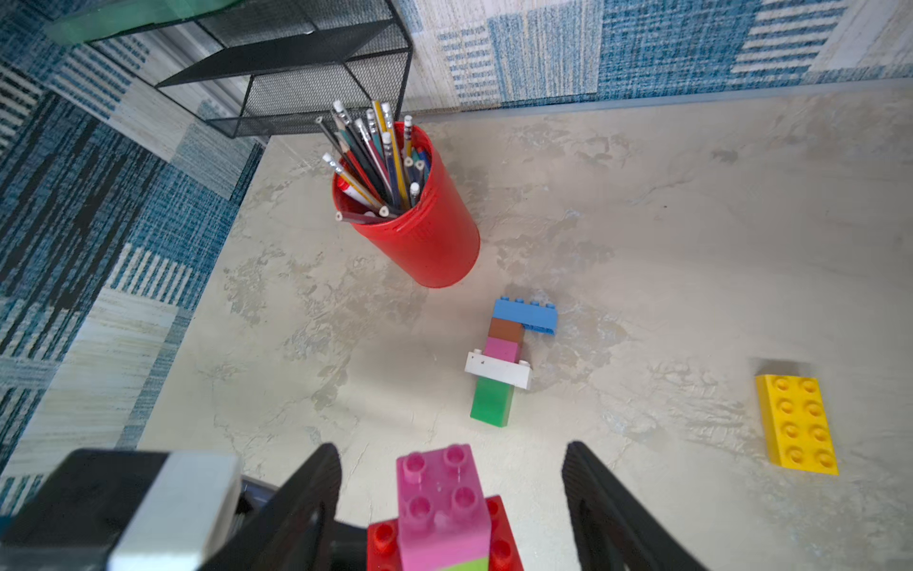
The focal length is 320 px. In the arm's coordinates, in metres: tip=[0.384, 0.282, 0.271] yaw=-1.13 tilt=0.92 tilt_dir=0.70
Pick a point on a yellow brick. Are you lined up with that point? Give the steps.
Yellow brick: pixel (800, 447)
Where the gripper would land if lowered straight down: (537, 443)
Offset right in the picture ≈ 0.199 m
Offset up in the picture ≈ 0.000 m
Picture right, in the arm's axes = (cos(yaw), sin(yaw)) = (cos(-1.13), sin(-1.13)) = (0.427, -0.904)
Picture up, in the arm's axes = (-sin(yaw), cos(yaw)) = (0.904, 0.427)
Move = offset right · picture right + offset up · picture up = 0.199 · (0.427, -0.904) + 0.000 · (0.904, 0.427) = (0.085, -0.180) m
Goal = tip + move = (0.384, 0.282) + (0.085, -0.180) = (0.469, 0.102) m
Length of the move = √(0.085² + (-0.180)²) = 0.199 m
Lined up (within 0.02 m)? 0.199 ≥ 0.02, so no
